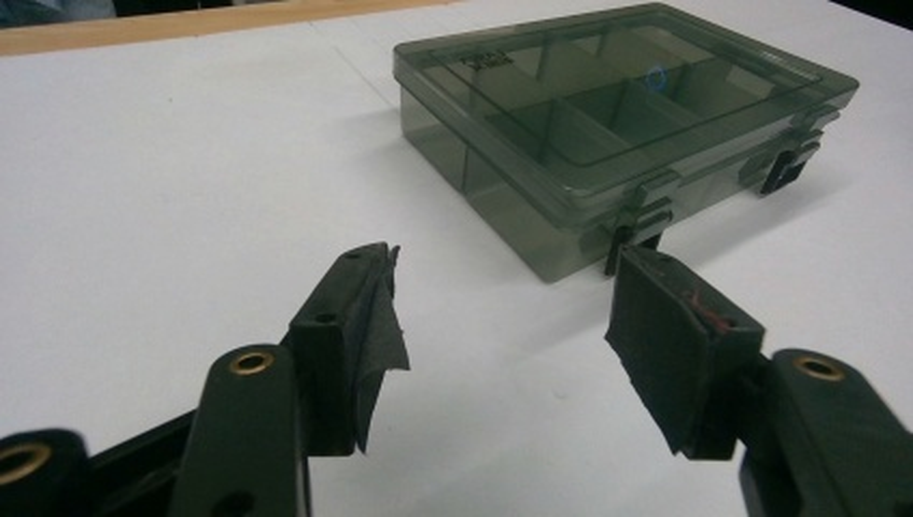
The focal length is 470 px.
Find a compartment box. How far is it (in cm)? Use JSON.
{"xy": [528, 132], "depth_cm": 18.0}
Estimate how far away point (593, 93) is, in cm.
22.6
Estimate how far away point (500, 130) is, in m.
0.182
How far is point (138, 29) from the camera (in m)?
0.365
